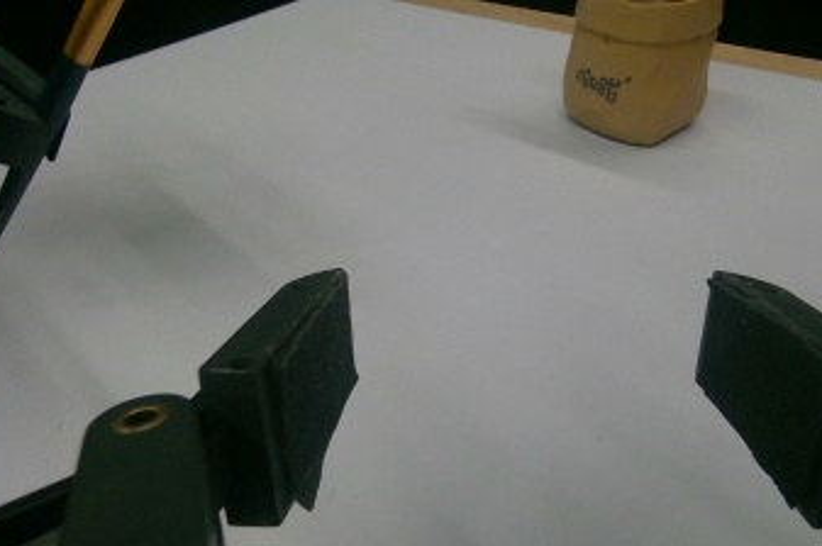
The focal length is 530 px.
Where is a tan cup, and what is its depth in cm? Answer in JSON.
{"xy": [642, 40], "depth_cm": 26.9}
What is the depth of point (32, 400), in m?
0.205
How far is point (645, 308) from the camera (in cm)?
21.8
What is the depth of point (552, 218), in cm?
26.7
